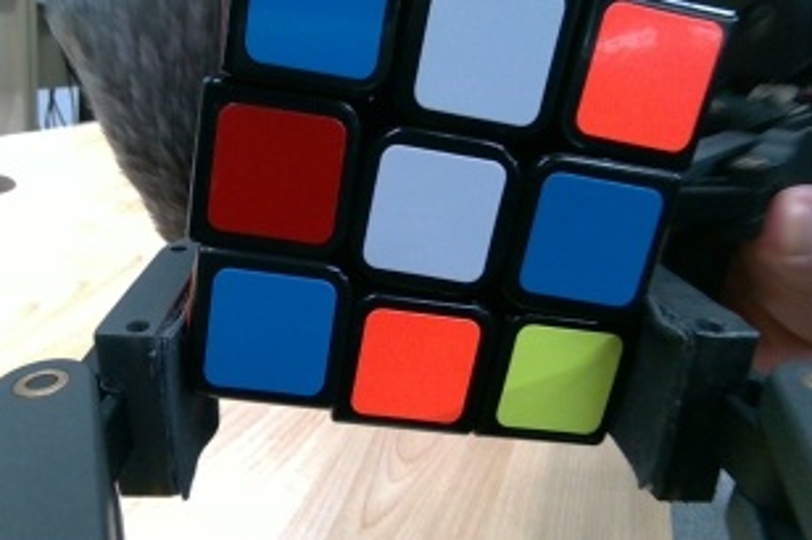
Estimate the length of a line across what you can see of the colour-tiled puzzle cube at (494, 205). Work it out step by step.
Physical size ≈ 6.2 cm
Edges: (199, 140), (657, 242)
Size in the image = √((657 - 199)² + (242 - 140)²) = 469 px
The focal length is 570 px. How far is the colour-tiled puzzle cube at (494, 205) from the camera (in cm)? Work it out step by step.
Depth = focal length × physical size / size in the image = 570 × 6.2 / 469 = 7.5 cm
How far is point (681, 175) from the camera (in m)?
0.075
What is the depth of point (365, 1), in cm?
6.7
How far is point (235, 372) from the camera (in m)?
0.081
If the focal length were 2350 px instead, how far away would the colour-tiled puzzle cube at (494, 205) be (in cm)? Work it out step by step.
Depth = focal length × physical size / size in the image = 2350 × 6.2 / 469 = 31.1 cm
